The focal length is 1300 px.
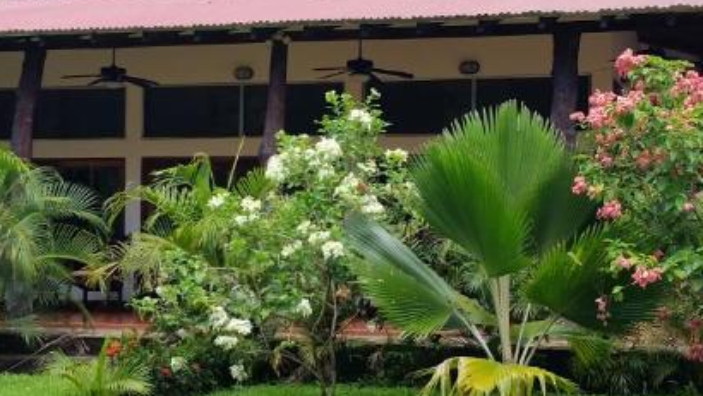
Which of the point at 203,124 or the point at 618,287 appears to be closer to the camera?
the point at 618,287

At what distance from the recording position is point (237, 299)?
9.35 m

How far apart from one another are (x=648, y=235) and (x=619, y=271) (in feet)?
1.01

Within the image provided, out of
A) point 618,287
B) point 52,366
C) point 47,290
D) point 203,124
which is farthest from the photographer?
point 203,124

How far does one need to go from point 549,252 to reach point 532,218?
0.86ft

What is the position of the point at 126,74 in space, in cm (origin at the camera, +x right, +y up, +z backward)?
(-251, 138, -1443)

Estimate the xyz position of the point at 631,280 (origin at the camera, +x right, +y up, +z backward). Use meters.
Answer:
(1.85, -0.54, -8.56)

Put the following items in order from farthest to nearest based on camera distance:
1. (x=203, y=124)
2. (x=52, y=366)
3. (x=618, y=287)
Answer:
(x=203, y=124)
(x=52, y=366)
(x=618, y=287)

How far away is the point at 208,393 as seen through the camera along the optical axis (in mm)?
10531

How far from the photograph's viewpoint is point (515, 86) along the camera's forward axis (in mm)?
14203

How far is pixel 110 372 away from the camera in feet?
30.6

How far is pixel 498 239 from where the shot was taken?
865 cm

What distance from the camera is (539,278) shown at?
8776 millimetres

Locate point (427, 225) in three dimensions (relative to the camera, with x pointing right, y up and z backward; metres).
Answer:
(0.54, -0.19, -9.15)

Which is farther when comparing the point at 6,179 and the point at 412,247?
the point at 6,179

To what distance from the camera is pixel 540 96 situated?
1407 centimetres

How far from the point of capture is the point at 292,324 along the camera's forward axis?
377 inches

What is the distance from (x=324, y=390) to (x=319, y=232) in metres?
1.36

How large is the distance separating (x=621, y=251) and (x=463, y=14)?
146 inches

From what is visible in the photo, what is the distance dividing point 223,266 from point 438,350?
6.61ft

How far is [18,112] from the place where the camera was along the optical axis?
13.1m

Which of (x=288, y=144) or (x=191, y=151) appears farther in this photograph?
(x=191, y=151)

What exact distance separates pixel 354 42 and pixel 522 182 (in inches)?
235
